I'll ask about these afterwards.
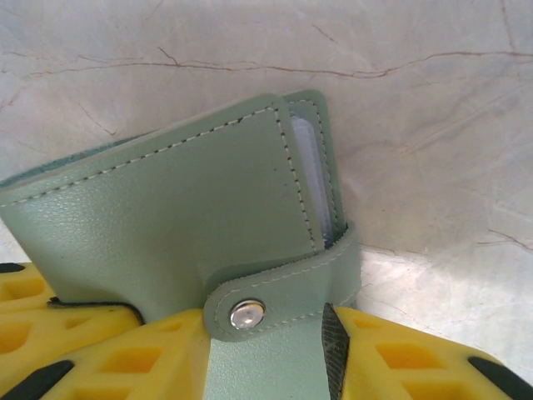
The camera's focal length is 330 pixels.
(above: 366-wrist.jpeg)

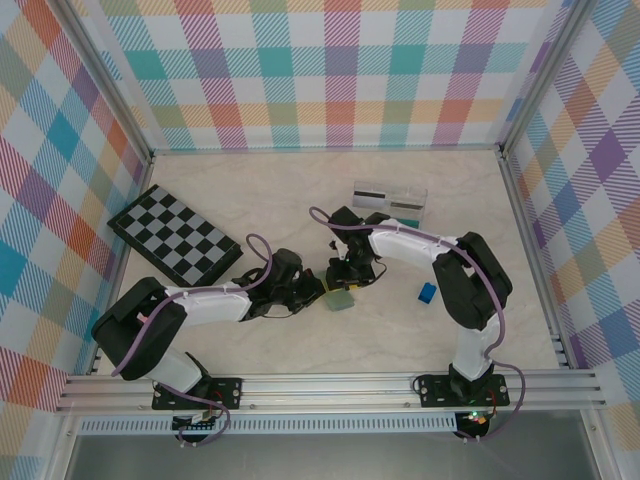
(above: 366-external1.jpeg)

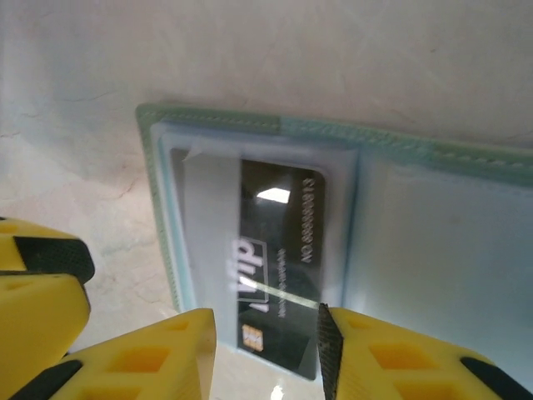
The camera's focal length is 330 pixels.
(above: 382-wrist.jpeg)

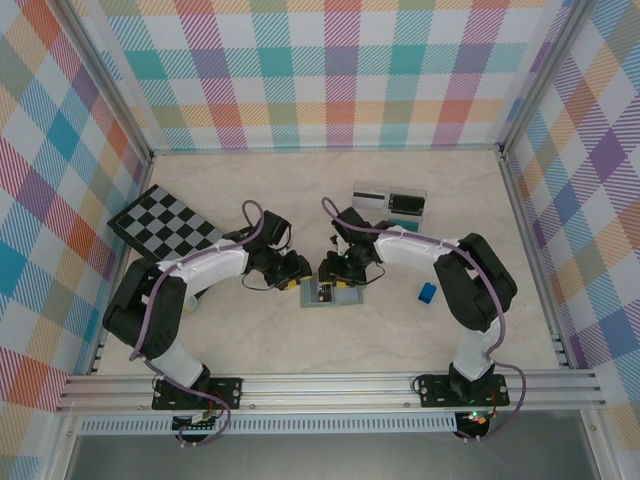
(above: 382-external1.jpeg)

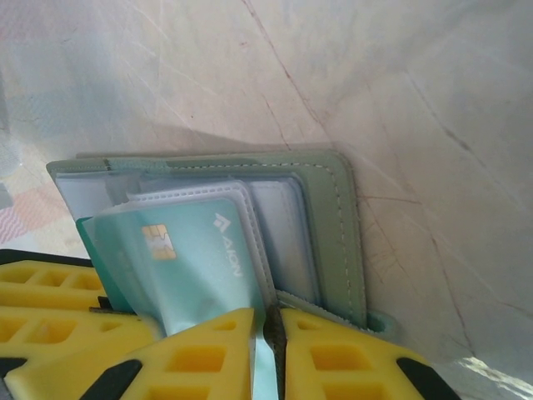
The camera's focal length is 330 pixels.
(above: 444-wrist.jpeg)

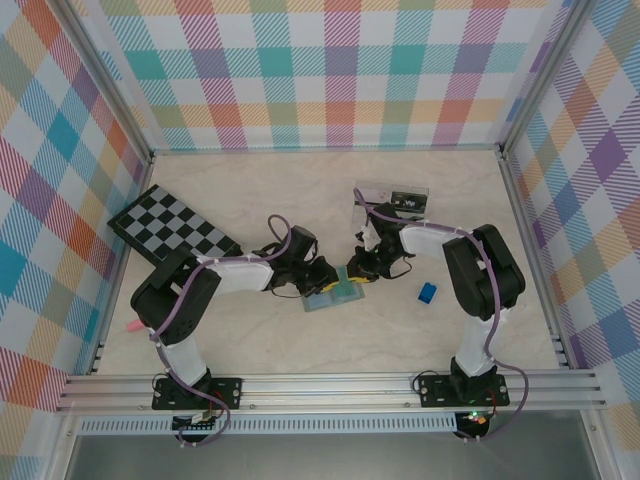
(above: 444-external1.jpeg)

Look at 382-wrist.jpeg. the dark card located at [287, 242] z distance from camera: 9.9 cm.
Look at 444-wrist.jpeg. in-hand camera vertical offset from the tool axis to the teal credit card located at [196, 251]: 2.0 cm up.
